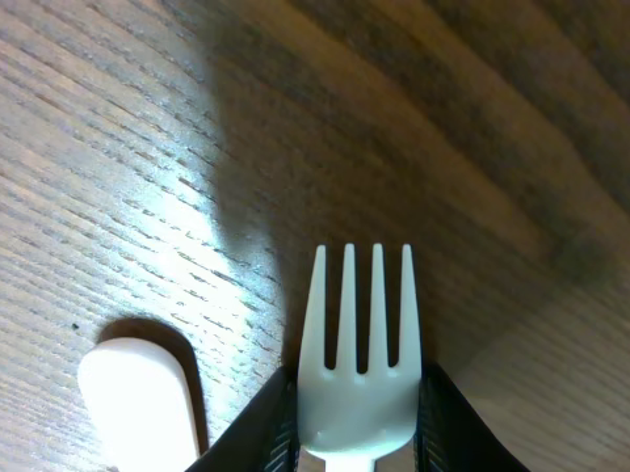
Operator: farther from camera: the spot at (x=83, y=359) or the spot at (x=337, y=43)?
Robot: the spot at (x=83, y=359)
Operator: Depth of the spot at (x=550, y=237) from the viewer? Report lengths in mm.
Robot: 76 mm
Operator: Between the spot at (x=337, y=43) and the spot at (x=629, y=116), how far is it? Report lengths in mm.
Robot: 48 mm
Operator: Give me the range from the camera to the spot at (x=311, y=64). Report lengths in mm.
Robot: 65 mm
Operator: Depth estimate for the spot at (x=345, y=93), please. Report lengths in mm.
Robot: 67 mm
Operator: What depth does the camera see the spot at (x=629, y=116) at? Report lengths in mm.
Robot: 64 mm
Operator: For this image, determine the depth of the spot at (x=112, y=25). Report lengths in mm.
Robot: 65 mm
